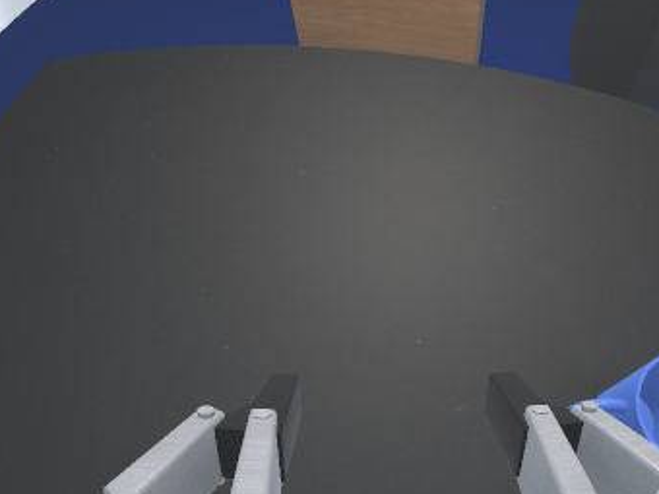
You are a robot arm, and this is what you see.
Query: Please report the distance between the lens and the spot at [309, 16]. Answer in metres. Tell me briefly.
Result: The range from the camera to the spot at [309, 16] is 1.311 metres.
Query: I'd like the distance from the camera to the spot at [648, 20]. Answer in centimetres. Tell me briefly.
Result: In this image, the depth of the spot at [648, 20] is roughly 118.9 centimetres.
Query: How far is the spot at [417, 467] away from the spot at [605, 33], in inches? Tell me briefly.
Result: The distance from the spot at [417, 467] to the spot at [605, 33] is 66.7 inches.
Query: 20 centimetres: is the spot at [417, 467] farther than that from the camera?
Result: yes
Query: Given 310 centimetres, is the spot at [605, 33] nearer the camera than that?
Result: yes
